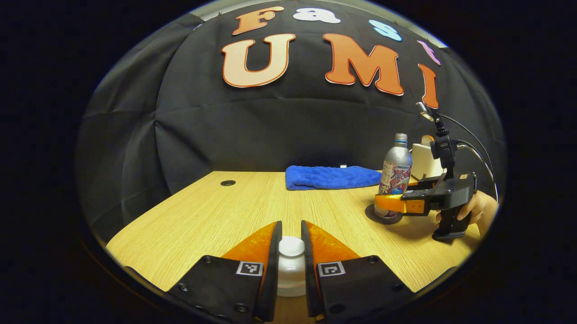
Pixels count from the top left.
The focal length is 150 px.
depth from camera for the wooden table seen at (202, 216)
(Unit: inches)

10.6

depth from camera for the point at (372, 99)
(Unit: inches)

18.2

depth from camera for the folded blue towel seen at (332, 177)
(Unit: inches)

18.0

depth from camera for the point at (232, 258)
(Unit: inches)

3.0

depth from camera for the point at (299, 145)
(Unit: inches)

22.8

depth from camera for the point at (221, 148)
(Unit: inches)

22.9

